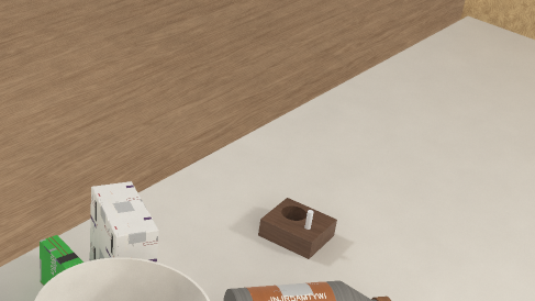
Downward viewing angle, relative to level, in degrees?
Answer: 30
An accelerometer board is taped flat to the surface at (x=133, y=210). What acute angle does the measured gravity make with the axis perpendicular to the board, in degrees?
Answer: 0
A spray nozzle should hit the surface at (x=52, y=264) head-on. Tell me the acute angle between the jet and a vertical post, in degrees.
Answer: 89
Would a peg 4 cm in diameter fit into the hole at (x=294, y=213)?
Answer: No
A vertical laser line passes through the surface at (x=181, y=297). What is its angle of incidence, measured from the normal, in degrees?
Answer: 82
